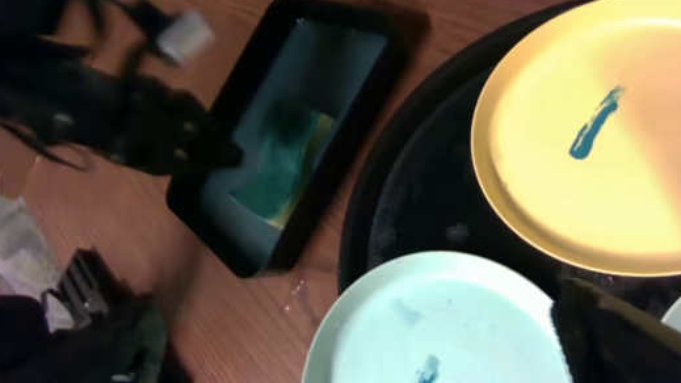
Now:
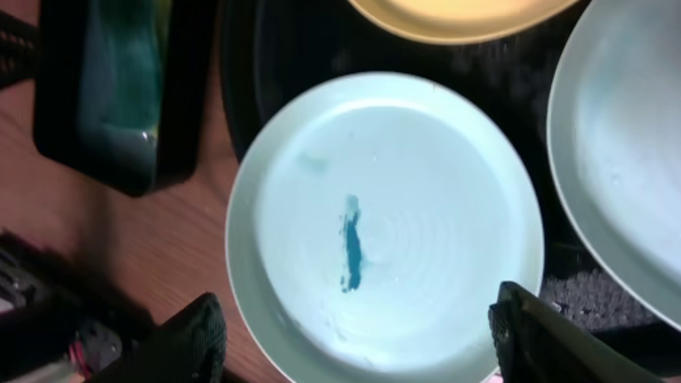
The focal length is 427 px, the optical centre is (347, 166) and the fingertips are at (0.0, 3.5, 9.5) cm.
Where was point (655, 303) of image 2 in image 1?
out of view
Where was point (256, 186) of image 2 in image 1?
[348, 314]
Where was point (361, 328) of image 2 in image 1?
out of view
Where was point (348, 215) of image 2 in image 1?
[425, 373]
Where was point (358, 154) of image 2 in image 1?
[450, 321]
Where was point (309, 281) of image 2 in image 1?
out of view
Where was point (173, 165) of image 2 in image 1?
[279, 262]
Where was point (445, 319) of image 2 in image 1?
out of view
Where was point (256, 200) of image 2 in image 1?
[345, 325]
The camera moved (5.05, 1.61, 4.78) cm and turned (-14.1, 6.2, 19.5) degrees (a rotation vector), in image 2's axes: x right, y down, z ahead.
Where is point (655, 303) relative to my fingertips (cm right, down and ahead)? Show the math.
Match in image 1: out of view, so can't triangulate
Depth by eye ≈ 17.7 cm
Right of the camera ≈ 12.9 cm
Down from the camera ≈ 5.8 cm
From the fingertips = (right, down, depth) - fingertips = (12.9, 5.8, 17.7) - (0.0, 3.5, 9.5) = (12.9, 2.3, 8.2) cm
Between the fingers? no
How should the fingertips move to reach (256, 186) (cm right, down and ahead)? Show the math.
Match in image 1: (348, 314)
Lens distortion: small
Without the rotation = (348, 314) rotated by (14.1, -6.2, -19.5) degrees = (333, 205)
Disparity in x = 333 - 256 = 77 px
Pixels from centre = 333 - 347 = -14 px
Depth = (focal length * move right - pixels from centre * move ahead) / disparity = (427 * 5.05 - (-14) * 4.78) / 77 = (2156.35 - (-66.92)) / 77 = 2223.27 / 77 = 28.9 cm
Right of the camera = (x - centre x) * depth / focal length = (256 - 347) * 28.9 / 427 = -6.2 cm
Down from the camera = (y - centre y) * depth / focal length = (186 - 166) * 28.9 / 427 = 1.4 cm
From the fingertips = (right, down, depth) - fingertips = (-6.2, 1.4, 28.9) - (0.0, 3.5, 9.5) = (-6.2, -2.1, 19.4) cm
Between the fingers? no
